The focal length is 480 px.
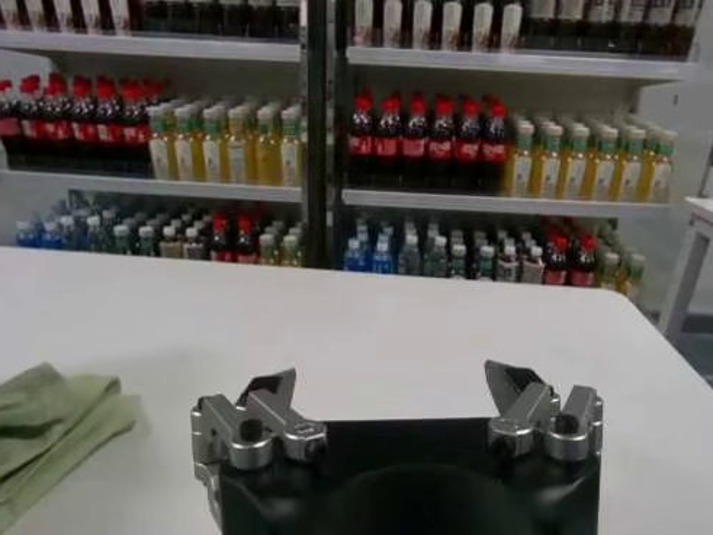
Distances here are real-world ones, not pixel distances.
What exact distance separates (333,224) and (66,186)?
76.2 cm

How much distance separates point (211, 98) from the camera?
1.491 meters

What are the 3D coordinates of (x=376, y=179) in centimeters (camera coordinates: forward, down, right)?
(131.4, -23.9, 5.7)

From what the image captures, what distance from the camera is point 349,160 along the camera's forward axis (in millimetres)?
1291

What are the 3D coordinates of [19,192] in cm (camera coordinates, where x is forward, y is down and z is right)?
(144.7, -21.9, -98.7)

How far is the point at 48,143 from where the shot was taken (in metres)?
1.356

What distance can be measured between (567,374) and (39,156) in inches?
59.04

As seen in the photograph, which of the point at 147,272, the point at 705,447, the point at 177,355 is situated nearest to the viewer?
the point at 705,447

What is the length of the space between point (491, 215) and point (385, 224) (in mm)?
342

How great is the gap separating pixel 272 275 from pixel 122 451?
29.7 centimetres

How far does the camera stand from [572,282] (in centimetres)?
131.8

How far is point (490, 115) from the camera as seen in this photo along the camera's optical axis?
1237mm

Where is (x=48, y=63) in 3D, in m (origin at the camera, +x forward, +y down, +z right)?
(1.574, -0.650, -0.980)

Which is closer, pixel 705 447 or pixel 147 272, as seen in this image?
pixel 705 447

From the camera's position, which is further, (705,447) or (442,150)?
(442,150)

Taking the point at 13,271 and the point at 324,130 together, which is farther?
the point at 324,130

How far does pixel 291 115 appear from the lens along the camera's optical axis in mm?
1288

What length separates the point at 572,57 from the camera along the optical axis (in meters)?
1.158

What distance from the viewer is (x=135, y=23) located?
4.147 feet

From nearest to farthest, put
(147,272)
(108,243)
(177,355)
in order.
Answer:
(177,355) → (147,272) → (108,243)

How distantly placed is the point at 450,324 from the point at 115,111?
120.0 cm

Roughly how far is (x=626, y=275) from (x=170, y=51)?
1.353m

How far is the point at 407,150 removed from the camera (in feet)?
4.184
